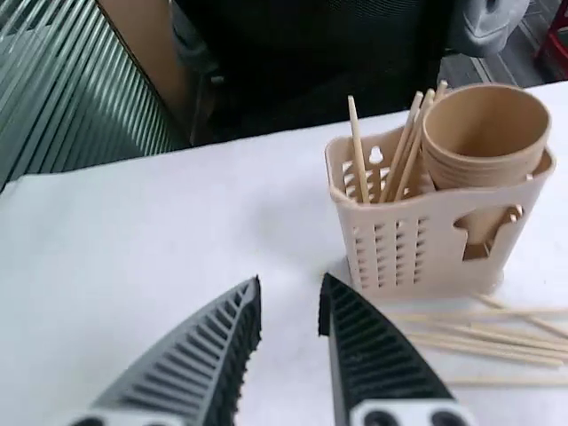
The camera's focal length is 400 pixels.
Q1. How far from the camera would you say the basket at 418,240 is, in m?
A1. 0.30

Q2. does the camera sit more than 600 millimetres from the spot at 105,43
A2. yes

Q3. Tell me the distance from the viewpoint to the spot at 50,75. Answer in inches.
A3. 32

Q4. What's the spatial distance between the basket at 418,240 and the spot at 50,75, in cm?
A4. 82

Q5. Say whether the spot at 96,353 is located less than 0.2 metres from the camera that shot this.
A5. no

